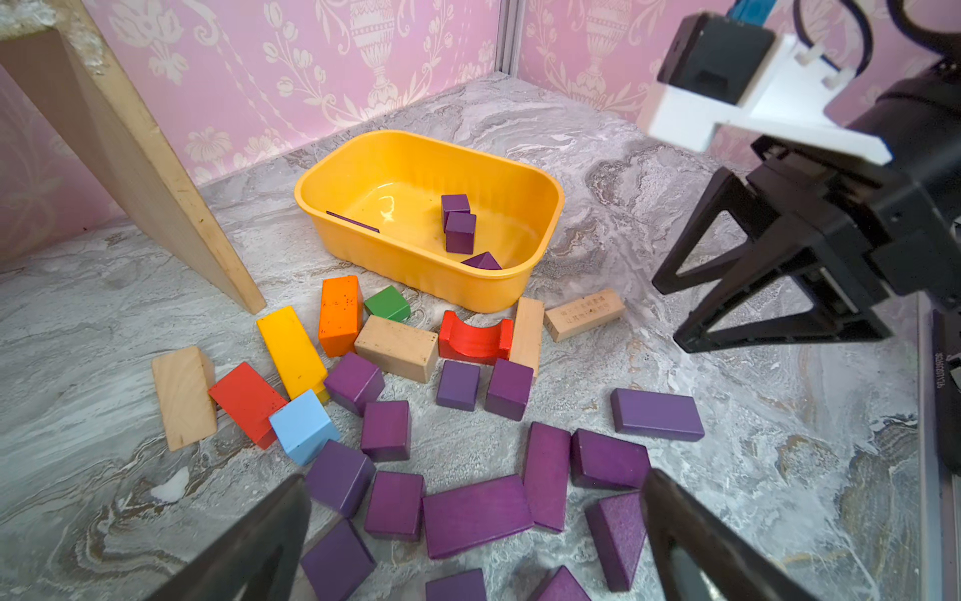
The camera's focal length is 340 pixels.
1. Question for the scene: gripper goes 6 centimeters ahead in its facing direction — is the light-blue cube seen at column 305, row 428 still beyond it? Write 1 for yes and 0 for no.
1
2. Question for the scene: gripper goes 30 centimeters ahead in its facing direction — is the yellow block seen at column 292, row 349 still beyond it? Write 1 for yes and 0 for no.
0
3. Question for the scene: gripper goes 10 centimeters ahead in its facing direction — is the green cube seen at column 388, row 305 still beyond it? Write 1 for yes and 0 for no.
1
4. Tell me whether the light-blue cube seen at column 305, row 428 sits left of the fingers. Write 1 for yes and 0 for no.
1
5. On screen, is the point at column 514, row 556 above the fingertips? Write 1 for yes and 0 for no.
0
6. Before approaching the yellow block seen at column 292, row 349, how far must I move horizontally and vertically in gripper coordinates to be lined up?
14.8 centimeters left, 7.0 centimeters down
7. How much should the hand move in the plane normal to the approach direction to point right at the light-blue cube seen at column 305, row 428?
11.1 centimeters left, 8.4 centimeters down
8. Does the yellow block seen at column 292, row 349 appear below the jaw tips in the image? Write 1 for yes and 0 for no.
0
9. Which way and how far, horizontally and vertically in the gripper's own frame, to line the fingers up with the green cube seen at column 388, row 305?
7.9 centimeters left, 5.7 centimeters down
